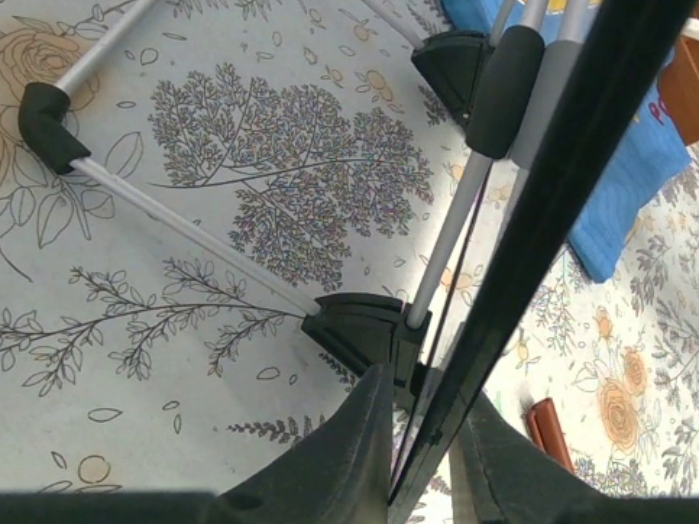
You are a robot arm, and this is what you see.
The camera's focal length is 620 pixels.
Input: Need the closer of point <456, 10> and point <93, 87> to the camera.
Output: Point <93, 87>
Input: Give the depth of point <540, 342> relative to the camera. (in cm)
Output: 30.6 centimeters
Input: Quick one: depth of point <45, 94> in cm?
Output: 19.0 centimeters
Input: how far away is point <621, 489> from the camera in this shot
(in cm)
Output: 30.7 centimeters
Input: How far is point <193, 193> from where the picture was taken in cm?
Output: 21.2 centimeters
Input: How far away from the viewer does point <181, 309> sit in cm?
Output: 19.5 centimeters
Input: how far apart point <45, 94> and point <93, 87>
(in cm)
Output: 1.7 centimeters
